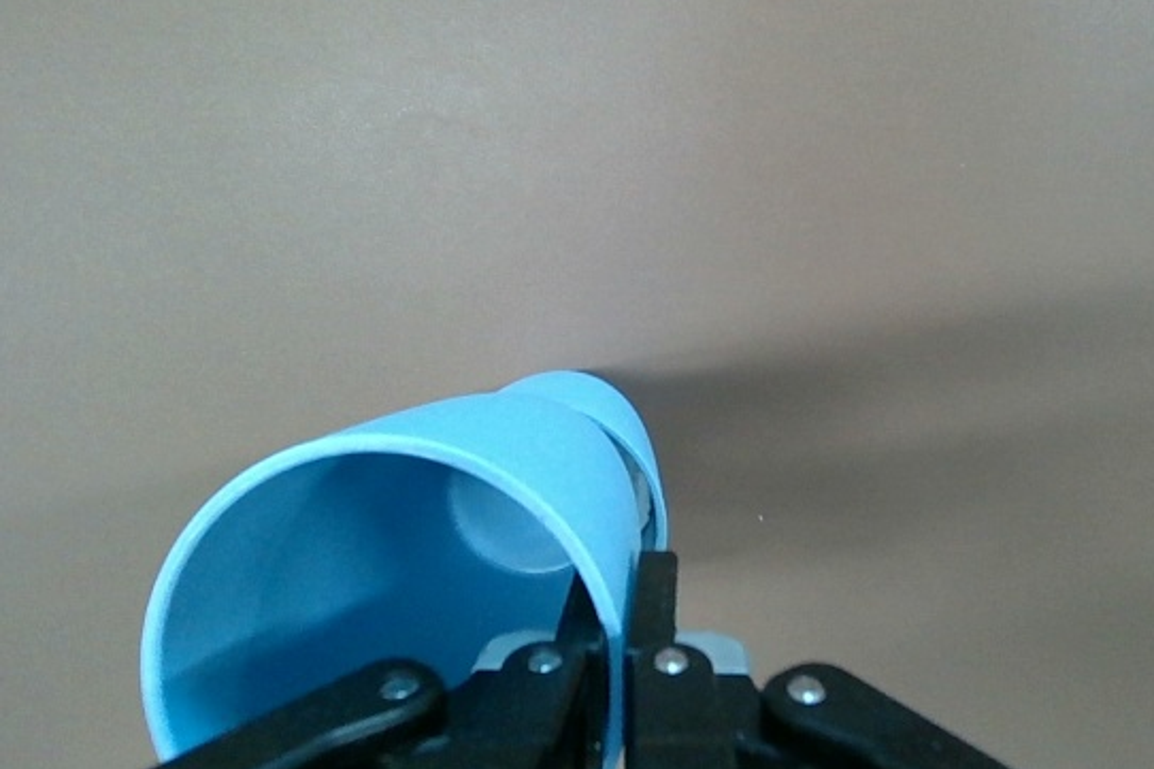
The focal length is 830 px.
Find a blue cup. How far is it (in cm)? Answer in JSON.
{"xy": [422, 533], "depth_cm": 19.8}
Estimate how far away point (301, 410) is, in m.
0.336
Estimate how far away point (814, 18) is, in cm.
32.8
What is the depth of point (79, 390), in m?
0.332
